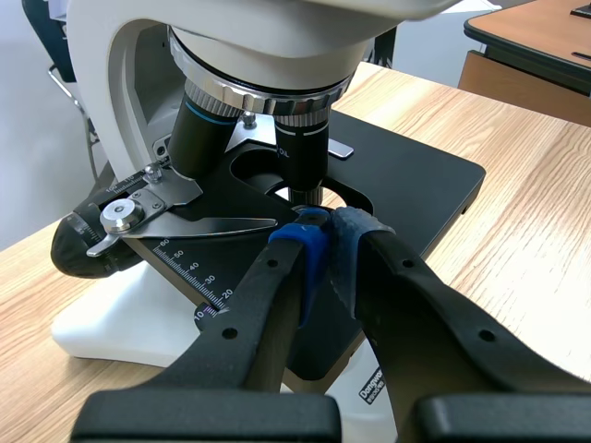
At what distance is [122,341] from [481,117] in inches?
22.13

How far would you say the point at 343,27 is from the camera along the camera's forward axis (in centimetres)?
9.0

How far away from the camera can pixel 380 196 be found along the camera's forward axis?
16.7 centimetres

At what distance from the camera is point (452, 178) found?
0.173 m

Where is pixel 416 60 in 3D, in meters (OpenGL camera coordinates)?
(0.514, 0.736, -1.580)

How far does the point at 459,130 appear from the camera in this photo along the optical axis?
53.1 centimetres

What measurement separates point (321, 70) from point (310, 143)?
0.125 ft

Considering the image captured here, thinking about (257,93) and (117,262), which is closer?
(257,93)

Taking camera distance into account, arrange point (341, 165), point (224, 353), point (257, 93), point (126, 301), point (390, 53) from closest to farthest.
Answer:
point (224, 353) → point (257, 93) → point (341, 165) → point (126, 301) → point (390, 53)

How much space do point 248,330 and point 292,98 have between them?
0.252 feet

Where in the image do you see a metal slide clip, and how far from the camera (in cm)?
[151,209], 16.4 cm

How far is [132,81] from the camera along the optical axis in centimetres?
16.8

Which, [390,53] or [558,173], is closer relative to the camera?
[558,173]

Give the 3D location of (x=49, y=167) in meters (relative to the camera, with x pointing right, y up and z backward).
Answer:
(-0.844, 0.206, -1.217)

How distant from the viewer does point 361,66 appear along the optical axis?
693 mm

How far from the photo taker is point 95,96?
0.174 m

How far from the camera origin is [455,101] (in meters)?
0.591

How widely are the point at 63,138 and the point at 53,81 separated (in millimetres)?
183
